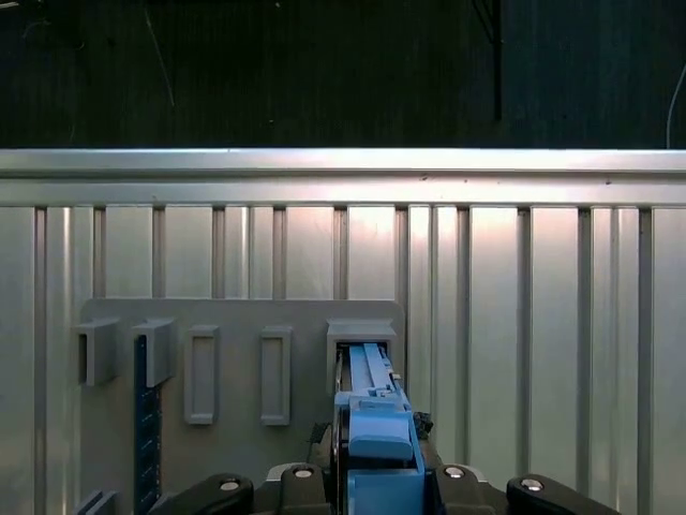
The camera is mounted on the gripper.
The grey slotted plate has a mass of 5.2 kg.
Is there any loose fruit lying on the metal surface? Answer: No, there's no fruit in view.
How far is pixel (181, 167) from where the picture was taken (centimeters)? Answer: 27.3
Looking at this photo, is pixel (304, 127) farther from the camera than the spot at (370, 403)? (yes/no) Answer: yes
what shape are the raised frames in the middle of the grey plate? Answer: upright rectangles
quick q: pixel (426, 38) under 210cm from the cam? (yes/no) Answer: yes
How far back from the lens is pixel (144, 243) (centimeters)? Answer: 27.5
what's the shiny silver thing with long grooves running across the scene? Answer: a grooved metal work surface
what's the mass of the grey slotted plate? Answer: 5.2 kg
